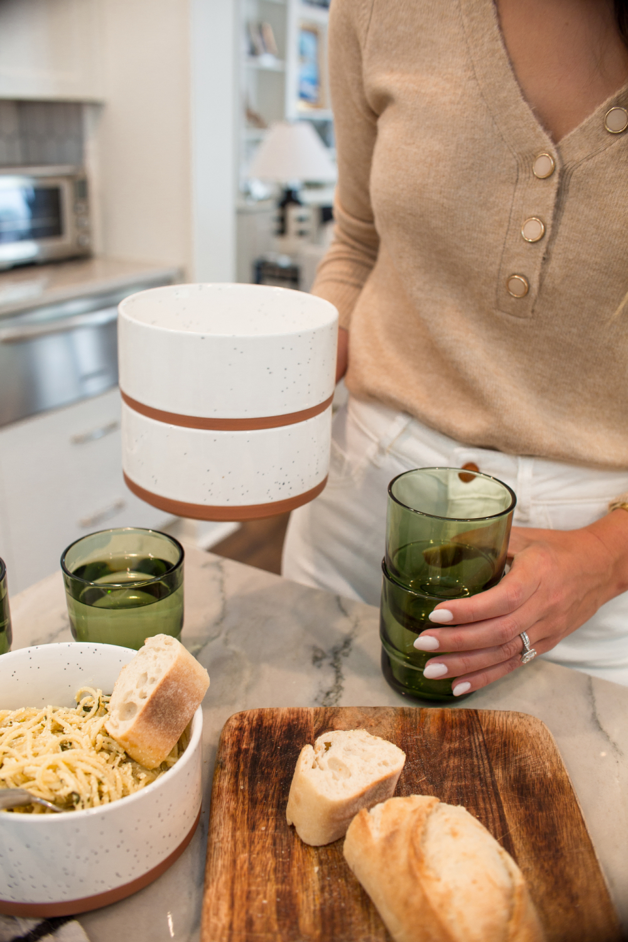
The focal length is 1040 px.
(1) The table lamp near (292, 165) and the crusty bread loaf near (156, 699): distance? Use feet.
Solution: 10.3 ft
(2) In this picture, how far from the camera is the crusty bread loaf near (156, 699)? Use feet.
Solution: 2.4 ft
(3) From this vantage point, how far off is the table lamp? Use feet.
Solution: 11.9 ft
(4) need width of the table lamp
Use feet.
Solution: 1.0 ft
(5) Before the grasp: does the crusty bread loaf near (156, 699) fit within a 0.3 ft grip aperture? (Y/N)
Solution: Y
